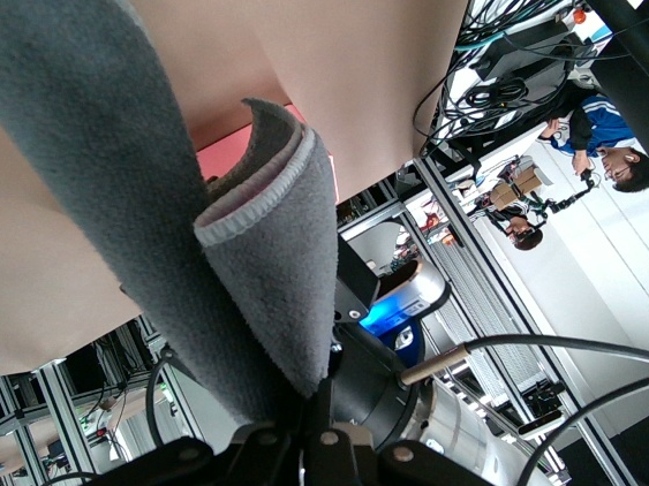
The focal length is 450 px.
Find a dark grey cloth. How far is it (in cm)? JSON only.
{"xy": [62, 66], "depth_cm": 11.0}
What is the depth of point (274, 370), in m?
0.15
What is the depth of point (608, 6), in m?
0.71
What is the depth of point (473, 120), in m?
1.15
